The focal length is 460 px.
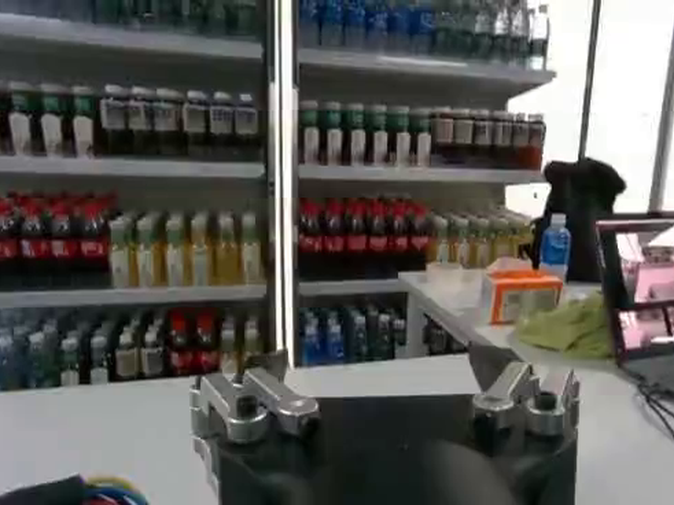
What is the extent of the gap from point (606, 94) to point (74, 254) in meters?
2.416

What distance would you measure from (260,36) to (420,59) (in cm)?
50.5

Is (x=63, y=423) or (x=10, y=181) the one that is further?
(x=10, y=181)

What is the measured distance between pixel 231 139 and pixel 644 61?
2175 millimetres

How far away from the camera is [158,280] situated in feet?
4.467

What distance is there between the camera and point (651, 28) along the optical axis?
86.92 inches

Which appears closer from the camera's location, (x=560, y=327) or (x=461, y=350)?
(x=560, y=327)

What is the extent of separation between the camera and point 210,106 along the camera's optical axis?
135.3 cm

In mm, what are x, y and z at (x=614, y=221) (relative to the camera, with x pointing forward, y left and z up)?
(727, -465, 52)

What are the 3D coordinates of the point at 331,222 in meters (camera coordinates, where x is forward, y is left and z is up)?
(1.442, 0.015, 0.092)

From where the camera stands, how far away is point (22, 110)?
4.175 feet

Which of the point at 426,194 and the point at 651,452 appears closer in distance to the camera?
the point at 651,452

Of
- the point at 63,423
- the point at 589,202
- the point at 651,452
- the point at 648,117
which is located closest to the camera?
the point at 651,452

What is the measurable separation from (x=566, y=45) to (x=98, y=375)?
2273 mm

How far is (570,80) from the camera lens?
2.043 metres

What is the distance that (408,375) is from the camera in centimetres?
65.6

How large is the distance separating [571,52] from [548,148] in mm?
449

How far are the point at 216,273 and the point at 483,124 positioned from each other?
0.992m

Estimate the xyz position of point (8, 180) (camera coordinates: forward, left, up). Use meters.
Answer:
(1.551, 1.064, 0.233)

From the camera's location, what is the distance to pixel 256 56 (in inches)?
53.69

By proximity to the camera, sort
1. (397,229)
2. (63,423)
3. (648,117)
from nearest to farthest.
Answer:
(63,423), (397,229), (648,117)

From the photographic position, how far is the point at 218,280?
1.402 metres

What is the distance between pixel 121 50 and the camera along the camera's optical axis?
133.7 centimetres
